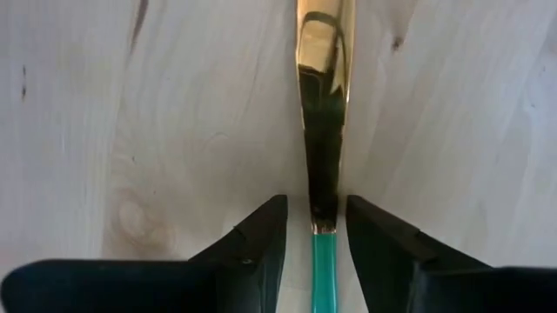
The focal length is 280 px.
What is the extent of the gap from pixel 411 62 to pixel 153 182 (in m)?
0.104

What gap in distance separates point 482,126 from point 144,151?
0.127 m

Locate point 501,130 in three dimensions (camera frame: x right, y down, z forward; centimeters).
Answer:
(8.3, -1.1, 10.5)

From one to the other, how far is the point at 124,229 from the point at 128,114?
45 millimetres

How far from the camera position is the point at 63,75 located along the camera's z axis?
9.8cm

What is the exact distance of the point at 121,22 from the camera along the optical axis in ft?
0.310

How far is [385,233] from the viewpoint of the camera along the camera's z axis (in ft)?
0.232

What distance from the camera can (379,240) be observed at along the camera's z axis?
0.235 feet

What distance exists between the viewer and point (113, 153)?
104mm

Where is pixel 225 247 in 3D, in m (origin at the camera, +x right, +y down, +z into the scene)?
(-0.013, 0.020, 0.065)

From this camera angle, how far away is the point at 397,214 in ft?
0.365

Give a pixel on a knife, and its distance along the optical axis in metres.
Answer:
(323, 130), 0.099 metres

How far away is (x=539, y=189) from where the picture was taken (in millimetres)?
111

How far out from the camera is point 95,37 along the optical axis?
9.5cm

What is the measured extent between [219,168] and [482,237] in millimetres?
110
